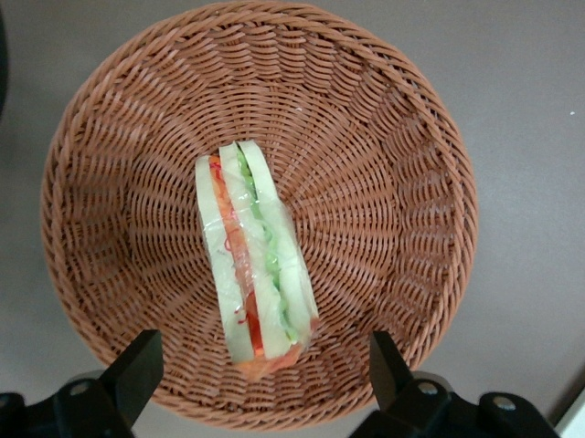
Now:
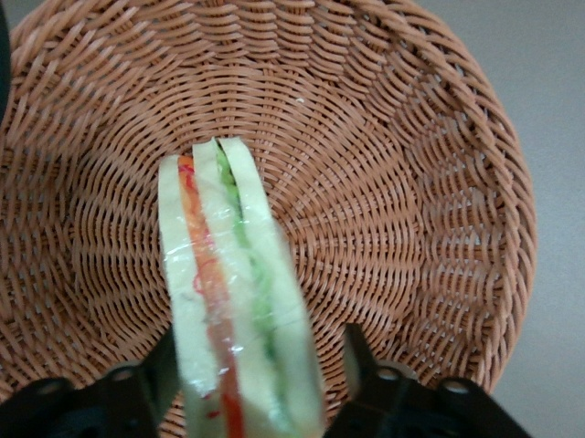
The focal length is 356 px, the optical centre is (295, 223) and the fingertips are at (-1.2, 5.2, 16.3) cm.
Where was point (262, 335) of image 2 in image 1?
[271, 273]
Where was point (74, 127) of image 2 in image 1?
[130, 137]
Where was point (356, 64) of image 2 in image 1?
[340, 80]
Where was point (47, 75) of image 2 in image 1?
[115, 101]
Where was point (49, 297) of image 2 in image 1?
[115, 267]
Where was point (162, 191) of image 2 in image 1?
[198, 182]
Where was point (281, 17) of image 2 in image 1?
[282, 50]
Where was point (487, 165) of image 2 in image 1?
[438, 153]
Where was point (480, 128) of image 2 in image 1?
[430, 126]
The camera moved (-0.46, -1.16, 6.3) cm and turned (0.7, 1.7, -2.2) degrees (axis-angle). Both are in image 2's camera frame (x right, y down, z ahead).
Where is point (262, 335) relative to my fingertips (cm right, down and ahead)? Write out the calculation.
Same point in image 1: (271, 273)
Lens distortion: small
Corrected for the turn = (271, 273) rotated by (-0.7, -1.7, 2.2) degrees = (258, 276)
Parallax in y = 276 − 335 = -59 px
Pixels from centre = 276 − 223 = 53 px
Depth = (focal length × move down − pixels from centre × move ahead) ÷ parallax = (356 × (-1.16) − 53 × 6.3) ÷ (-59) = (-412.96 − 333.9) ÷ (-59) = -746.86 ÷ (-59) = 12.7 cm
Right of the camera = (x − centre x) × depth ÷ focal length = (262 − 295) × 12.7 ÷ 356 = -1.2 cm
Down from the camera = (y − centre y) × depth ÷ focal length = (335 − 223) × 12.7 ÷ 356 = 4.0 cm
From the fingertips = (right, down, depth) − fingertips = (-1.2, 4.0, 12.7) − (-1.2, 5.2, 16.3) = (0.0, -1.2, -3.6) cm
If I closed now, would that point be between the fingertips? maybe
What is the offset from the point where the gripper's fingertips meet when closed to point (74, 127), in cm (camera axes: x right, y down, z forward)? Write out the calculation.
Same point in image 1: (130, 137)
Lens distortion: small
Corrected for the turn = (130, 137) rotated by (-0.7, -1.7, 2.2) degrees = (121, 134)
Parallax in x = 121 − 74 = 47 px
Pixels from centre = 121 − 295 = -174 px
Depth = (focal length × move right − pixels from centre × move ahead) ÷ parallax = (356 × (-0.46) − (-174) × 6.3) ÷ 47 = (-163.76 − (-1096.2)) ÷ 47 = 932.44 ÷ 47 = 19.8 cm
Right of the camera ≈ -12.4 cm
Down from the camera ≈ -5.5 cm
From the fingertips = (right, down, depth) − fingertips = (-12.4, -5.5, 19.8) − (-1.2, 5.2, 16.3) = (-11.2, -10.7, 3.5) cm
If I closed now, would that point be between the fingertips? no
